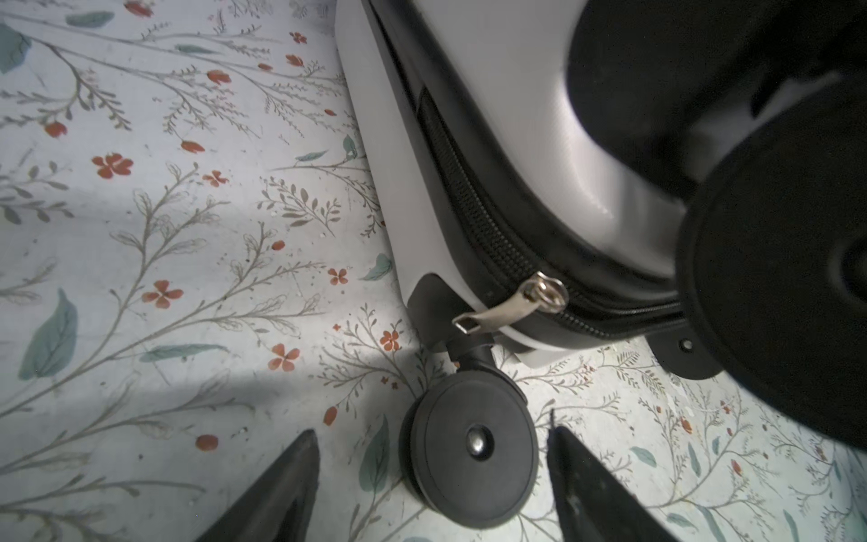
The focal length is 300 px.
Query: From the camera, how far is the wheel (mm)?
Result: Estimated at 126 mm.
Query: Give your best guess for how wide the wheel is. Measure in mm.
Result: I'd estimate 59 mm.
